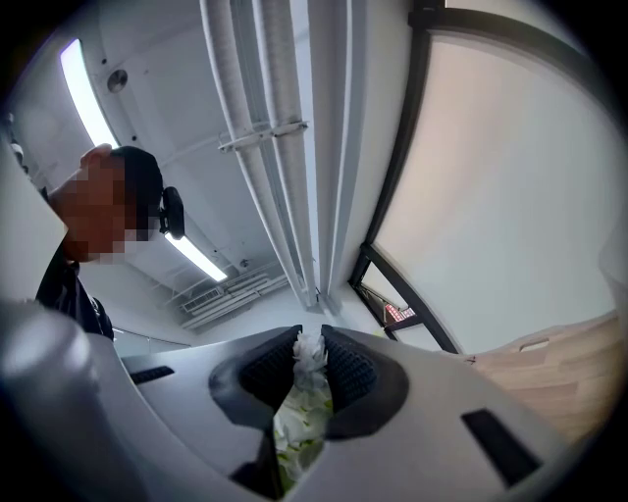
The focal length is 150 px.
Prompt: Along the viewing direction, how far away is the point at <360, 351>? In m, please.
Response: roughly 0.071 metres

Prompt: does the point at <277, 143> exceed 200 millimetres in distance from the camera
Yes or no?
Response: yes

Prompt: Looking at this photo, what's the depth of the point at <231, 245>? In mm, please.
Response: roughly 2280 millimetres

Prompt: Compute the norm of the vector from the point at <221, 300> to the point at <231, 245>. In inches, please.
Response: roughly 46.9 inches

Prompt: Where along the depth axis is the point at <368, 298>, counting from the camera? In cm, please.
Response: roughly 195.4 centimetres

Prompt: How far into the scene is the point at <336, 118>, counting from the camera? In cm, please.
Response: roughly 60.3 centimetres

